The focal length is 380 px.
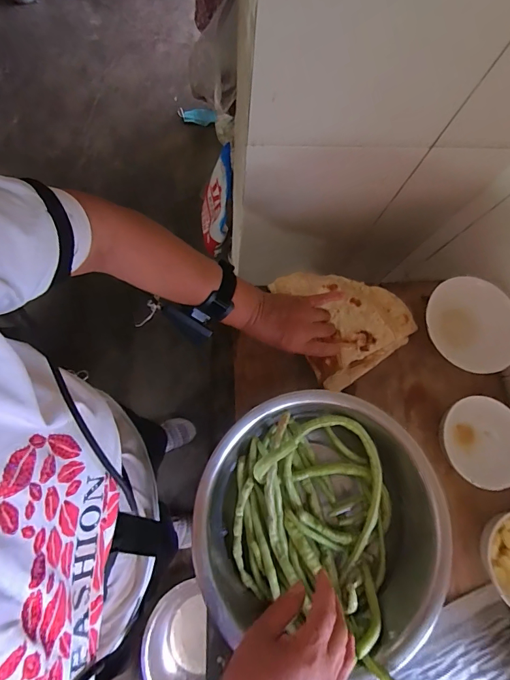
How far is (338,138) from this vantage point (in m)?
0.441

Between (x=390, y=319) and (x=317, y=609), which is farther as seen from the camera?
(x=390, y=319)

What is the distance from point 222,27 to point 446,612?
0.836m

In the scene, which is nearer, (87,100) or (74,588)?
(74,588)

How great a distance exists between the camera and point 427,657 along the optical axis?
1.666 ft

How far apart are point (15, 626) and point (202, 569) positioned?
0.757ft

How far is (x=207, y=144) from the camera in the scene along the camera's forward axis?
1511mm

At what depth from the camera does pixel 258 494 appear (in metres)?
0.506

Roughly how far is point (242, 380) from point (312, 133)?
1.138ft

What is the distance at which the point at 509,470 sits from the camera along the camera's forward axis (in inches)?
19.71

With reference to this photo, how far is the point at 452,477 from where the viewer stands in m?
0.537

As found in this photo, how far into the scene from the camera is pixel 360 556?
50.5 cm

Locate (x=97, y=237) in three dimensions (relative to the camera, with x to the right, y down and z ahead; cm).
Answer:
(-14.9, -10.1, 34.5)

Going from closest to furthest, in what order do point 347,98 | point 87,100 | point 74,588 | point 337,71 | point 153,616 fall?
point 74,588 < point 337,71 < point 347,98 < point 153,616 < point 87,100

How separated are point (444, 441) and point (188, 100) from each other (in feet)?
4.999

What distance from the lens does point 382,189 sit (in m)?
0.572

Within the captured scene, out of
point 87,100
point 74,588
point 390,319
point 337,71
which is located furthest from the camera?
point 87,100

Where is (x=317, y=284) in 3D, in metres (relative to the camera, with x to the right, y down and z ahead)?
(0.093, -0.089, 0.553)

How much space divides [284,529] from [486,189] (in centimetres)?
56.4

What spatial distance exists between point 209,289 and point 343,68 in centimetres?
27.0

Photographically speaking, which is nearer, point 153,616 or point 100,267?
point 100,267

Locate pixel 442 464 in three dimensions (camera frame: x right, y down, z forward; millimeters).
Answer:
(256, 161, 544)

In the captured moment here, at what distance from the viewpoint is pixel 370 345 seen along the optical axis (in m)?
0.545
